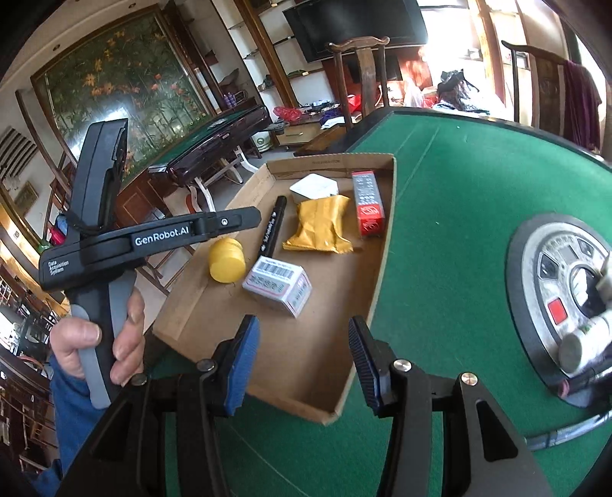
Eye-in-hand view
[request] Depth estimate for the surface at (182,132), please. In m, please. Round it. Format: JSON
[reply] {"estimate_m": 2.40}
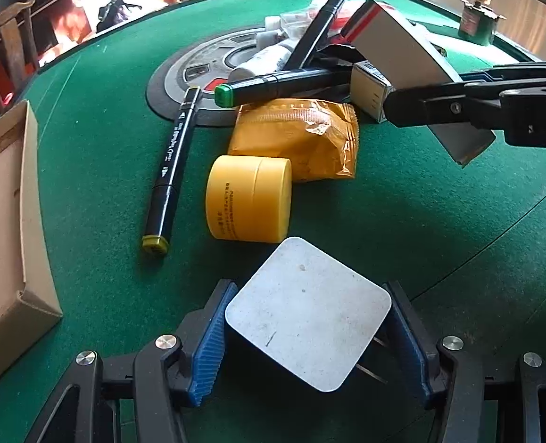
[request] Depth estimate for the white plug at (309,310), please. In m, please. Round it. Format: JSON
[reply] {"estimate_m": 0.09}
